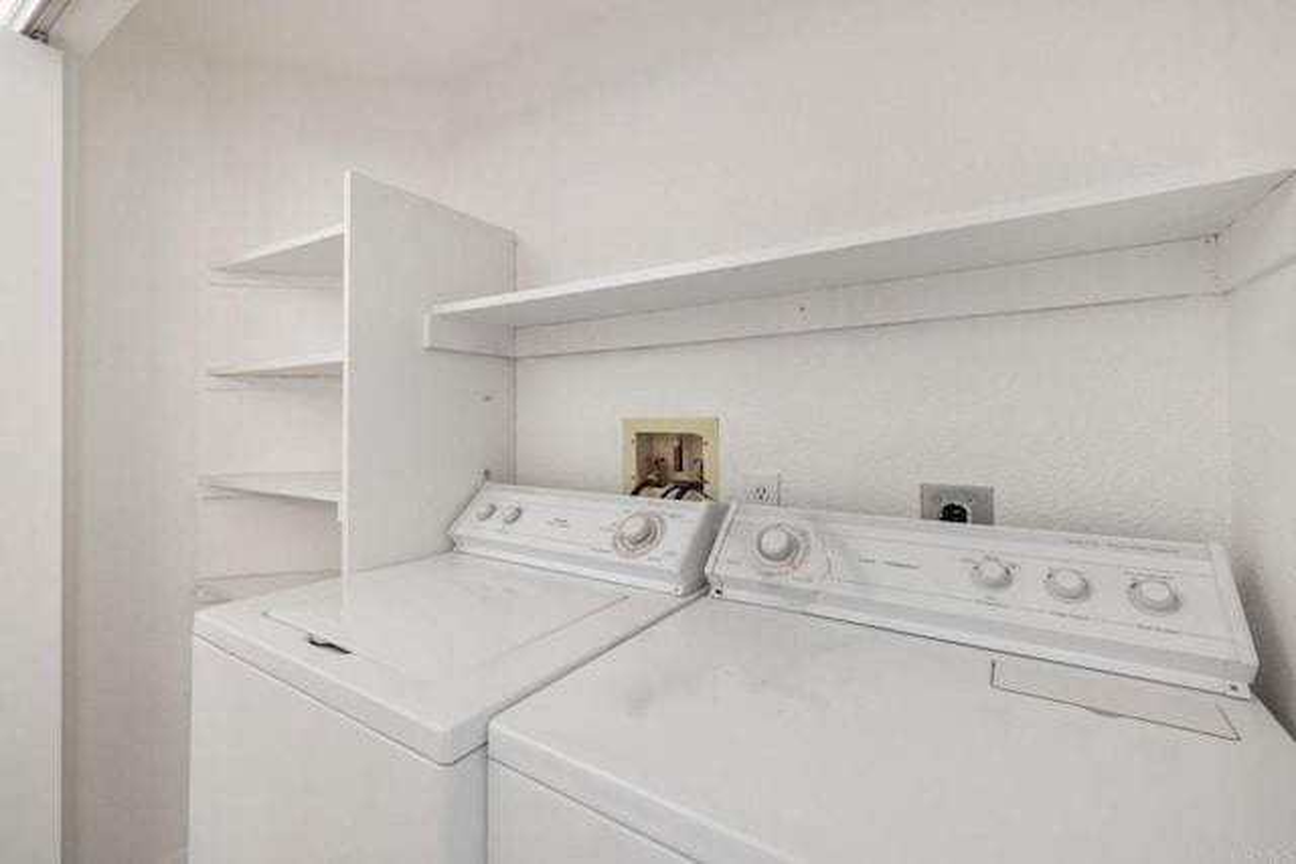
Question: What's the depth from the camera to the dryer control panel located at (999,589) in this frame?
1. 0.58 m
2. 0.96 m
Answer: 2

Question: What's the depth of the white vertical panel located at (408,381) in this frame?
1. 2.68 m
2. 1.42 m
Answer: 2

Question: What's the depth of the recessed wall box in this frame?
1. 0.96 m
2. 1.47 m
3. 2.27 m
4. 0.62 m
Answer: 2

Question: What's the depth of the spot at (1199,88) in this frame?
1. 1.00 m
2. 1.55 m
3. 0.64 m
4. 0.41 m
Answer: 1

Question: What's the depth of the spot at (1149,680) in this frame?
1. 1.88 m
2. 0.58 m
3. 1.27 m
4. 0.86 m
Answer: 4

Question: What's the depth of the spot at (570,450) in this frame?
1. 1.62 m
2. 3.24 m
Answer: 1

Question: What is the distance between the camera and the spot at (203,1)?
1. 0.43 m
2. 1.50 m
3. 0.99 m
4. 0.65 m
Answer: 2

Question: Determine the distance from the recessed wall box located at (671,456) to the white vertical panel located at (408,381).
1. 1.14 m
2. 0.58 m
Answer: 2

